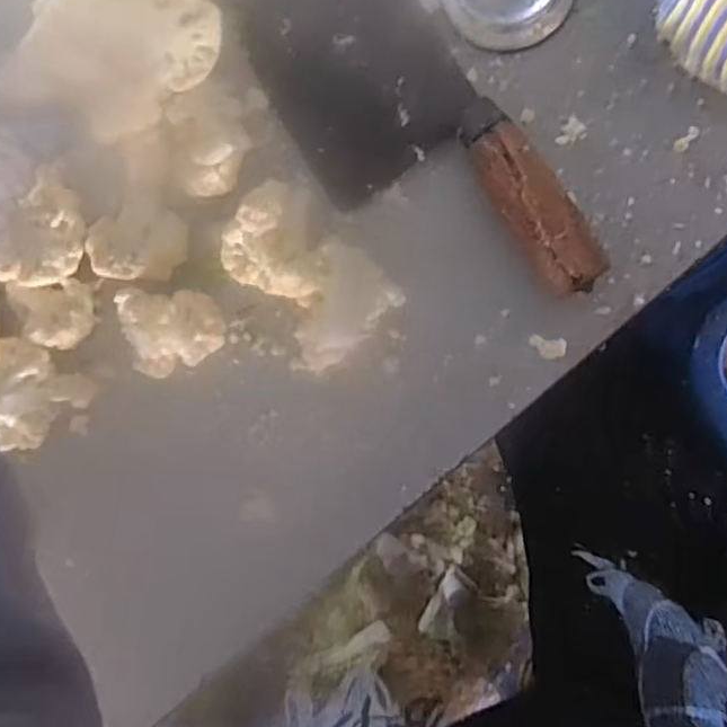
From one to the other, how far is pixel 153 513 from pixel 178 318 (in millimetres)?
114

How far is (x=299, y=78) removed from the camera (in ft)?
1.156

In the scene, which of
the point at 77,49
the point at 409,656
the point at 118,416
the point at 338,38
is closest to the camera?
the point at 77,49

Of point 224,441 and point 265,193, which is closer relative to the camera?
point 265,193

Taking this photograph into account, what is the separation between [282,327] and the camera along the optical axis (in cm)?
36.6

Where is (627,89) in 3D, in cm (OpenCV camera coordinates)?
(12.5, -12.9, 33.4)

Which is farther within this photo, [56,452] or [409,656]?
[409,656]

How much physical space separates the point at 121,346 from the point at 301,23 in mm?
190

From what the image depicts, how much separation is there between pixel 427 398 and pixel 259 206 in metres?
0.123

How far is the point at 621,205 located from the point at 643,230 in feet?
0.051

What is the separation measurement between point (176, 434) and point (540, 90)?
0.255 metres

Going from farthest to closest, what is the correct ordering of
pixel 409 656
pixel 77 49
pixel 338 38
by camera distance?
pixel 409 656 → pixel 338 38 → pixel 77 49

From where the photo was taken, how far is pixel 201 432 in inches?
14.97

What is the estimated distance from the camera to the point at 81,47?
318 mm

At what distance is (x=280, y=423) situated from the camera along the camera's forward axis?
14.63 inches

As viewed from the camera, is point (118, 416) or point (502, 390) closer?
point (502, 390)

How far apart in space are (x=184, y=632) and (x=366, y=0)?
0.342 metres

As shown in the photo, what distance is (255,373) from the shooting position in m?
0.372

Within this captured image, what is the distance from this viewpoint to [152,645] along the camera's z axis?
39.2cm

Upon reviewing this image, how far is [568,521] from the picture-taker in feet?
1.425

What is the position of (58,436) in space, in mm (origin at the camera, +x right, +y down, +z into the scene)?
(-167, 40, 387)

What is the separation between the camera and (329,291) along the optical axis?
1.106 ft

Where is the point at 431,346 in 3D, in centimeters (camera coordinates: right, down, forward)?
(3.4, -0.8, 35.3)
